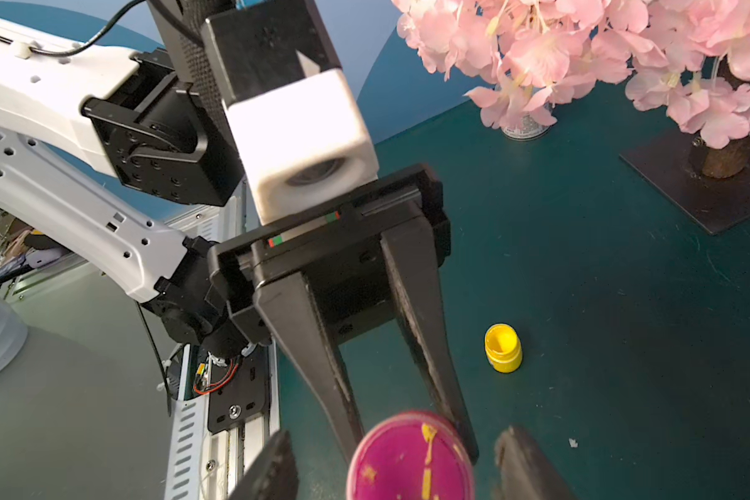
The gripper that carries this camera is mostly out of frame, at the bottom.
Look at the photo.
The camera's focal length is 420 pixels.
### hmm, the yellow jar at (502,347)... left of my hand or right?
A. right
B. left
A

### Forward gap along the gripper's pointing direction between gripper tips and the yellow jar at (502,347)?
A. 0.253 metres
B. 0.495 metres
A

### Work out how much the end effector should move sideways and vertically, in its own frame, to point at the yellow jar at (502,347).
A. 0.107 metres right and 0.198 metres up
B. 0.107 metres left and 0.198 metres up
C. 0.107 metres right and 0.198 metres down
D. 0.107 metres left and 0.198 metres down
C

